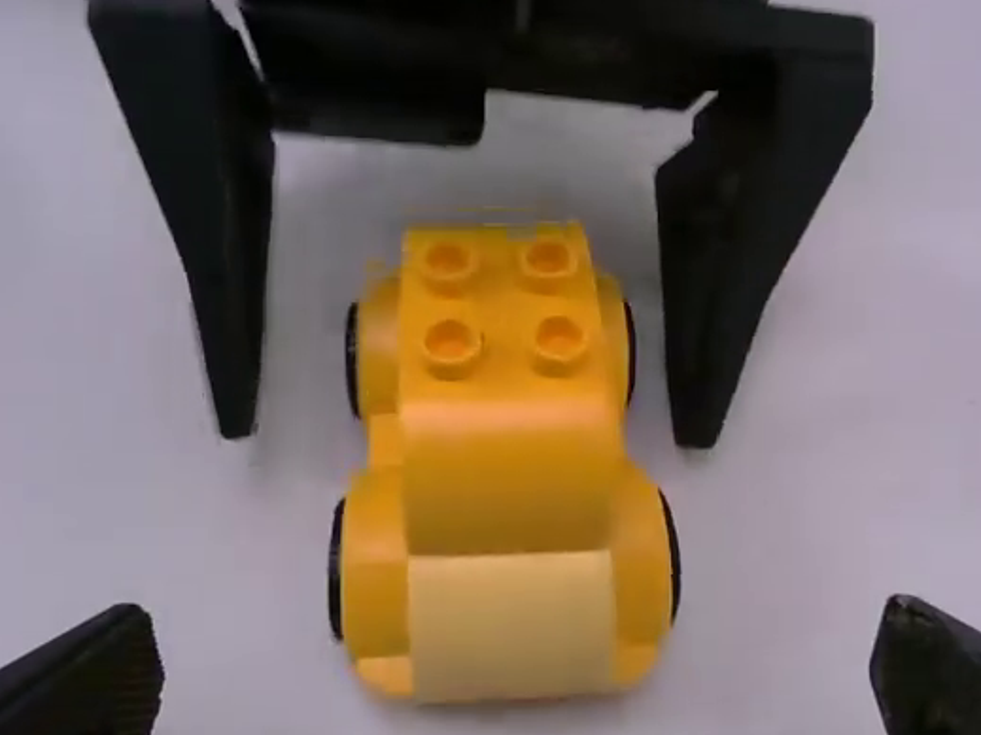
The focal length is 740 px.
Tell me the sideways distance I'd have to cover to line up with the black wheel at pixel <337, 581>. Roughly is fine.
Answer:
That's 1 in left.
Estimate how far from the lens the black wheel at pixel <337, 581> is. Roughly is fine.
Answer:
Somewhere near 5 in.
